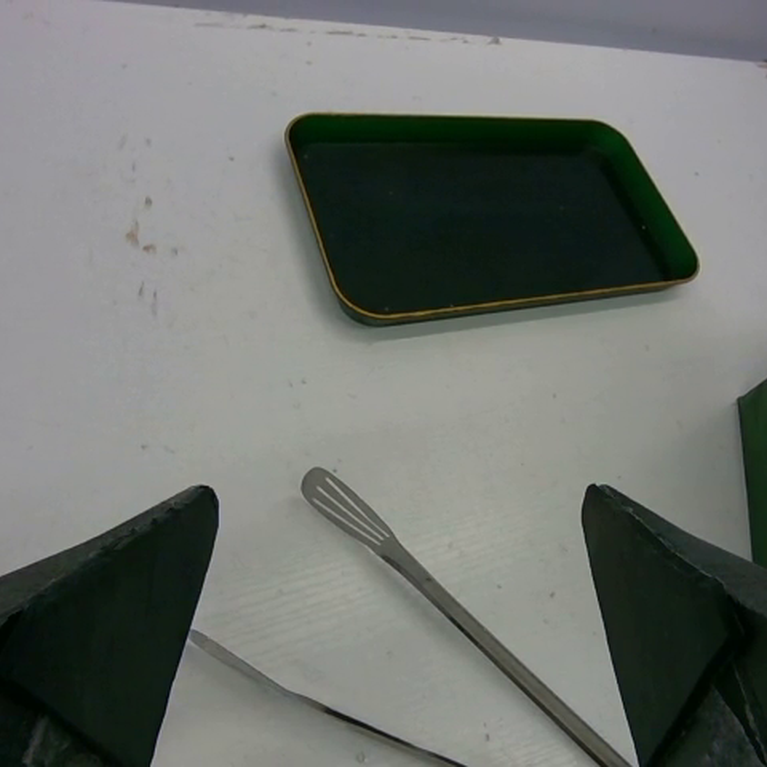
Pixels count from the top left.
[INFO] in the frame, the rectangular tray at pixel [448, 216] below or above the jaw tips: Above.
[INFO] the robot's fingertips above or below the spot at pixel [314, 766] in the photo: Above.
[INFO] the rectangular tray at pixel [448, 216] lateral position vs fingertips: 16mm to the right.
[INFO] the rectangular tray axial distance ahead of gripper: 332mm.
